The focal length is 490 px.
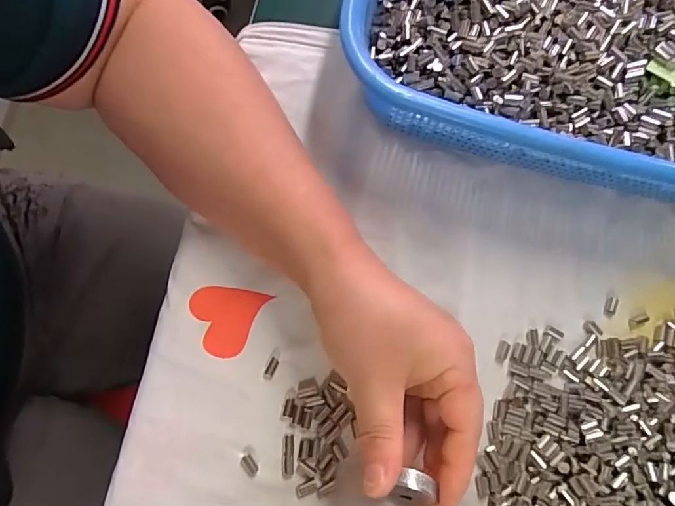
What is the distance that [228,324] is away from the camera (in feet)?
0.972

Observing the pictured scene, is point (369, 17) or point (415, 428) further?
point (369, 17)

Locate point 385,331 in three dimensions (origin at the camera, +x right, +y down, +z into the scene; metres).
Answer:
(0.023, 0.037, 0.234)

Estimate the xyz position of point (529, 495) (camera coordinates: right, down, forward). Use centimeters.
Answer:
(10.9, 13.7, 27.8)

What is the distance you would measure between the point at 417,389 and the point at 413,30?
0.717ft

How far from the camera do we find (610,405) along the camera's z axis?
0.290 m

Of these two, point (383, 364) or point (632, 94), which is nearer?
point (383, 364)

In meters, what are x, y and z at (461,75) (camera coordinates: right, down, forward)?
(0.074, -0.107, 0.296)

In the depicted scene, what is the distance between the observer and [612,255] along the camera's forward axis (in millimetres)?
319

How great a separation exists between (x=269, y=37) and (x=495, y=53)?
0.148 metres

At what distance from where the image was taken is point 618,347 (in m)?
0.302

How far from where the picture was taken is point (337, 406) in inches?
11.28

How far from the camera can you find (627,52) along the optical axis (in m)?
0.301

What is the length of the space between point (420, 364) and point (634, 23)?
0.821 ft

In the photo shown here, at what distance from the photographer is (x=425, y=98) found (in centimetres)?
25.3

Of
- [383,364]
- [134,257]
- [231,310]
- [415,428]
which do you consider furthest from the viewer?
[134,257]

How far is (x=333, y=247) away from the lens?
0.803 ft

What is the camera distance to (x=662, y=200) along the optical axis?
1.067 feet

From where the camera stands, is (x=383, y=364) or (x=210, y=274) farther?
(x=210, y=274)

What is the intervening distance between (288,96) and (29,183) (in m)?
0.296

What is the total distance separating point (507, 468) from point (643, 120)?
8.72 inches

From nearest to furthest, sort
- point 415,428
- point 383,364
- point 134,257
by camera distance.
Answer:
point 383,364 < point 415,428 < point 134,257

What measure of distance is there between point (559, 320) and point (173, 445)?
241mm
